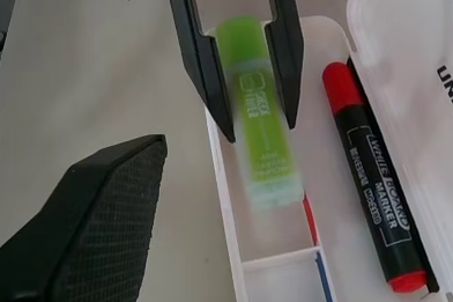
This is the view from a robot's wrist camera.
**Question:** What's the minimum gripper opening that fits around the lime-green marker, in mm? A rough figure will do. Say it as you would aloud.
**Answer:** Twenty-two millimetres

**Question:** Next, the distance between the lid at (448, 63) and the lime-green marker at (272, 177). Report lengths in mm. A rough figure will do. Say it as you would aloud.
**Answer:** Eighty-nine millimetres

**Question:** If I'm looking through this camera, how far away is the lid at (448, 63), in mm? A rough figure will do. Say it as you would aloud.
**Answer:** One hundred ninety millimetres

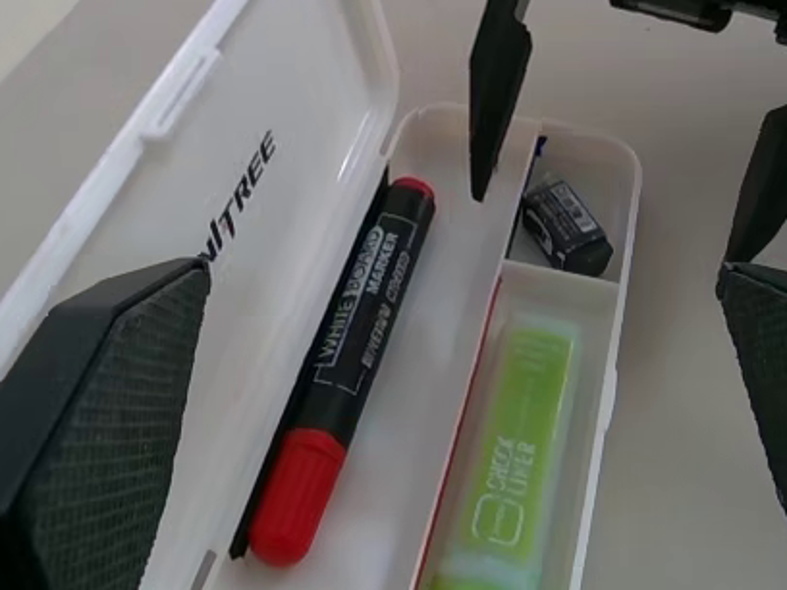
**Question:** What's the minimum gripper opening that fits around the red marker, in mm? A rough figure will do. Say it as you would aloud.
**Answer:** Eighteen millimetres

**Question:** Next, the distance between the lid at (245, 160) and the red marker at (344, 363). Report lengths in mm. A rough figure will do. Say it as you would aloud.
**Answer:** Sixty-one millimetres

**Question:** If I'm looking through this camera, how far away is the red marker, in mm? A rough figure will do. Say it as you would aloud.
**Answer:** Two hundred seven millimetres

